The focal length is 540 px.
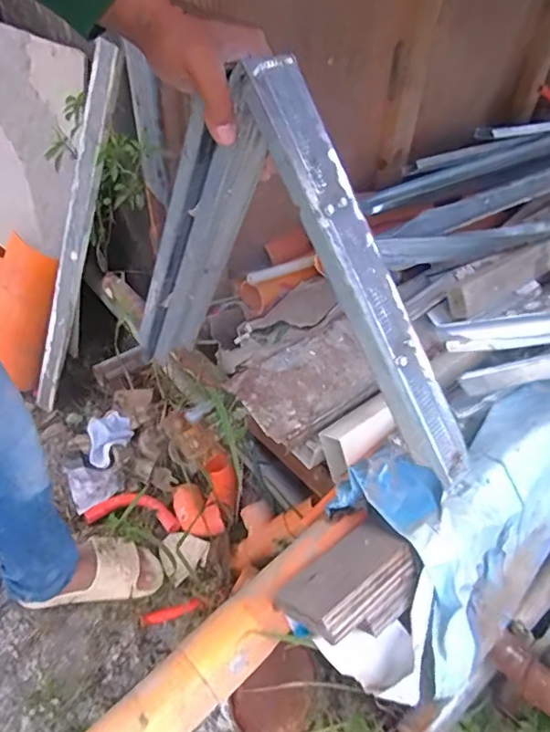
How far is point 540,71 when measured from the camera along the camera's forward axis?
4.866 ft

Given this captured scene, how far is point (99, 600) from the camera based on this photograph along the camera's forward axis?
1008 mm

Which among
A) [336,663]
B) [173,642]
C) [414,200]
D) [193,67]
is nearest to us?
[193,67]

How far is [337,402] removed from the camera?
0.905 metres

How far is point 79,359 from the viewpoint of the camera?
1.416m

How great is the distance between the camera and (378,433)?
86.3 centimetres

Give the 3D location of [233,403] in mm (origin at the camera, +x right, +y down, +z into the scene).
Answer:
(-67, 61, 868)

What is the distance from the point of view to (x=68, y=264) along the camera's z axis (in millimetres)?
1138

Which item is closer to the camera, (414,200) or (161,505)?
(161,505)

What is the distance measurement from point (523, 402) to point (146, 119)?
79.2 cm

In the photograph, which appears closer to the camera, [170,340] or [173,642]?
[170,340]

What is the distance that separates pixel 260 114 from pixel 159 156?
60.6 centimetres

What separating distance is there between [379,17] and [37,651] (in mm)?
1407

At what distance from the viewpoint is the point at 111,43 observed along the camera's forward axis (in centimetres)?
92.5

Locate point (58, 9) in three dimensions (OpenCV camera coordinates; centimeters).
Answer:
(-17.5, -28.8, 43.4)

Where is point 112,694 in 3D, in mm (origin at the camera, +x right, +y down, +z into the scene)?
(-278, 563, 920)

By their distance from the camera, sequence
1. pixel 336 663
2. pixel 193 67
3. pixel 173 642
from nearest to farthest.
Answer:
pixel 193 67 < pixel 336 663 < pixel 173 642

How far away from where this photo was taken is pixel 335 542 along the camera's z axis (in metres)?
0.745

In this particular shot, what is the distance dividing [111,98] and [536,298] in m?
0.893

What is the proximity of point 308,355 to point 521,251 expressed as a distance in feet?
1.780

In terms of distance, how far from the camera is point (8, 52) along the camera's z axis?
1.284 m

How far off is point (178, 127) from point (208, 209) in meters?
0.521

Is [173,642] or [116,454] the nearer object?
[173,642]
